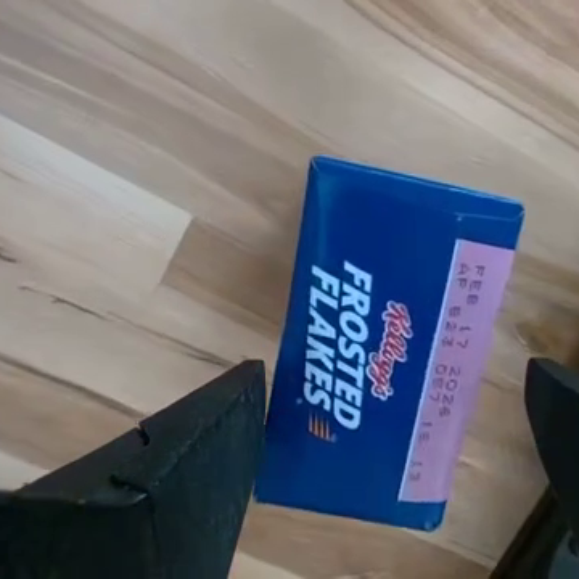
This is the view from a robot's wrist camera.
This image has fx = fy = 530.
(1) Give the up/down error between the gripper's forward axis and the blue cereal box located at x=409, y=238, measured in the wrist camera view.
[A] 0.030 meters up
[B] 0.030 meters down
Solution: A
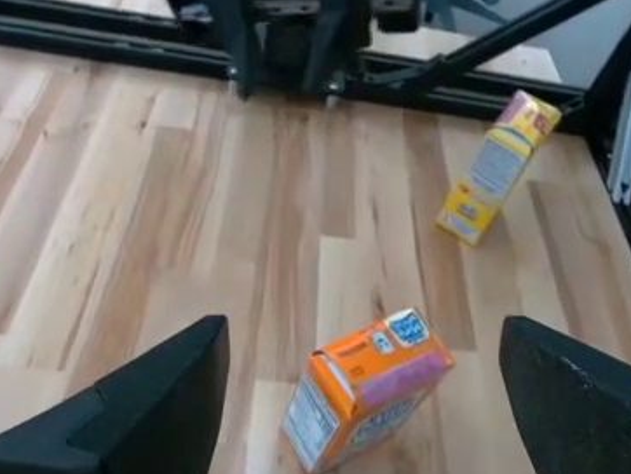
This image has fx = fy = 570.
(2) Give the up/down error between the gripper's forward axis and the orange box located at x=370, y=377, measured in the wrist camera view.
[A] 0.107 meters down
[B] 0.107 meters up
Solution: A
